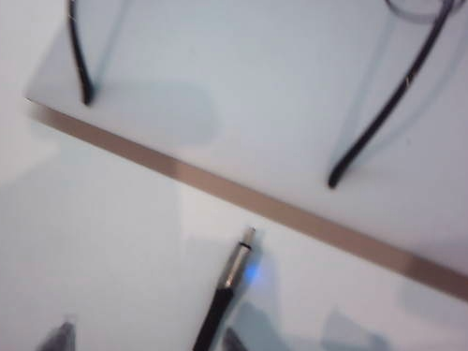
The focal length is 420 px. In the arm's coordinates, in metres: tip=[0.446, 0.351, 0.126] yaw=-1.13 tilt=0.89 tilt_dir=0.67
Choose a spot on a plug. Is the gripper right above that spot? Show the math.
Plug: pixel (236, 263)
Where the gripper would land: (219, 317)
Offset right in the picture ≈ 0.006 m
Offset up in the picture ≈ 0.020 m
Picture right, in the arm's axes = (cos(yaw), sin(yaw)) = (cos(-1.13), sin(-1.13)) = (0.427, -0.904)
Picture up, in the arm's axes = (-sin(yaw), cos(yaw)) = (0.904, 0.427)
Move = offset right · picture right + offset up · picture up = 0.006 · (0.427, -0.904) + 0.020 · (0.904, 0.427) = (0.021, 0.003) m
New position = tip + move = (0.446, 0.351) + (0.021, 0.003) = (0.467, 0.354) m
Distance to move = √(0.021² + 0.003²) = 0.021 m
Lined up (within 0.02 m)? 0.021 ≥ 0.02, so no
